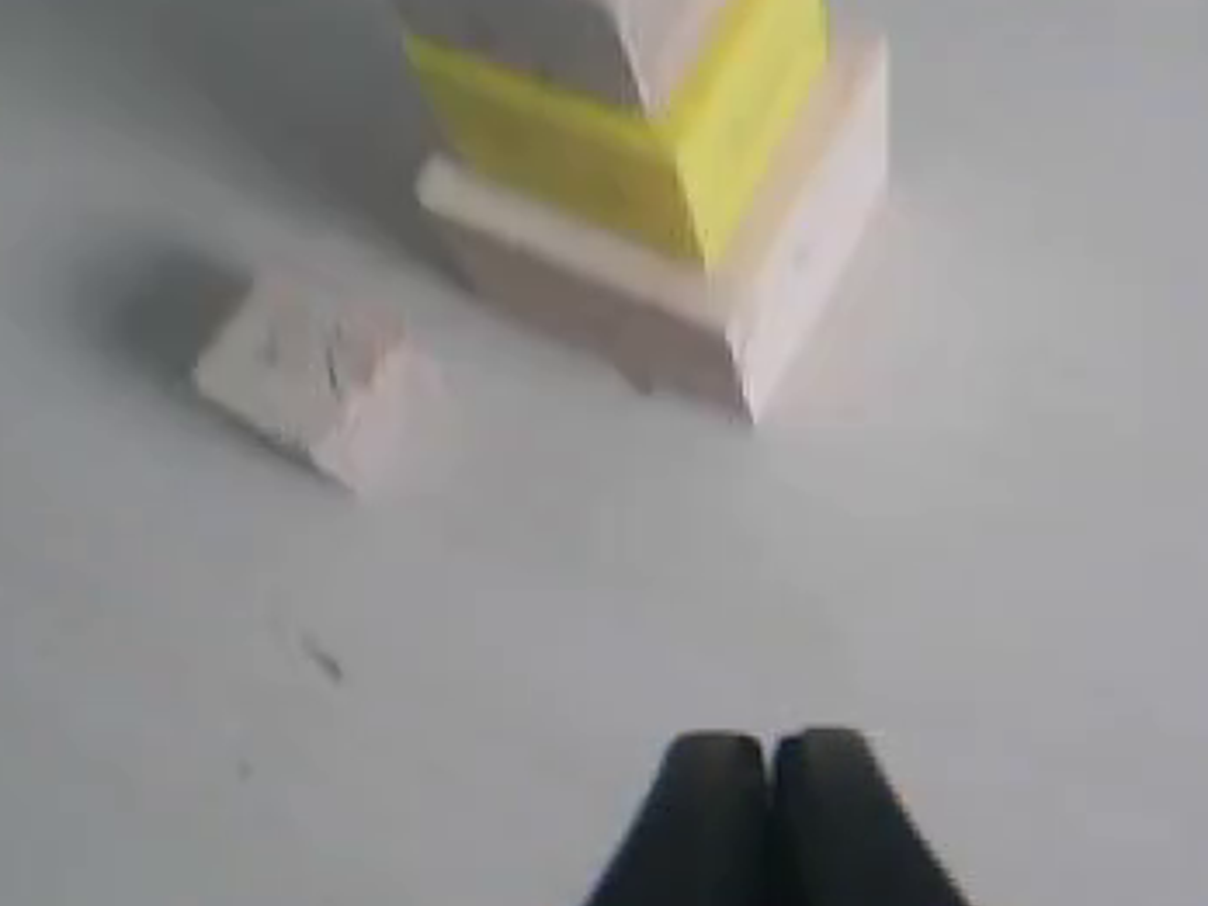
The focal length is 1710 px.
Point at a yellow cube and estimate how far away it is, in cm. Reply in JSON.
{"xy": [671, 175], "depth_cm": 32.3}
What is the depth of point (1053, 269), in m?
0.444
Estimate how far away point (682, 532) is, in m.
0.431
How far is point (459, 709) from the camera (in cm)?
42.2
